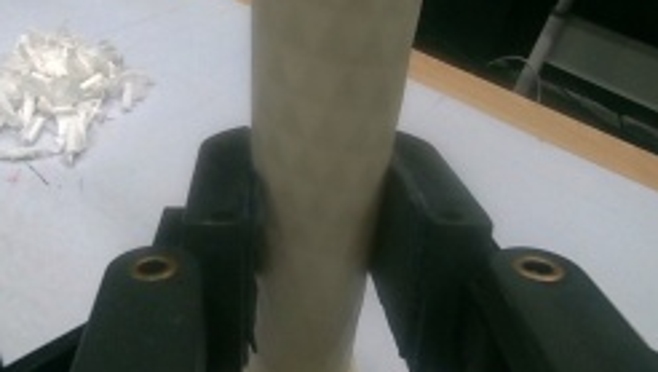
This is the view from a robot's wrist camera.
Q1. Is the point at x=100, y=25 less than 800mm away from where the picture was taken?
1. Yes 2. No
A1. 1

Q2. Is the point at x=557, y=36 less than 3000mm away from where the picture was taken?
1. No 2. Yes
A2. 2

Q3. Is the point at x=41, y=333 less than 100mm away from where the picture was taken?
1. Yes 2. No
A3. 2

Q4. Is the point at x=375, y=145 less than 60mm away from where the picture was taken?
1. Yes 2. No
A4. 2

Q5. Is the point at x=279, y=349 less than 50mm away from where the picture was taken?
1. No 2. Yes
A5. 1

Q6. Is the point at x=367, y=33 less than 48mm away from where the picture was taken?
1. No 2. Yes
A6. 1

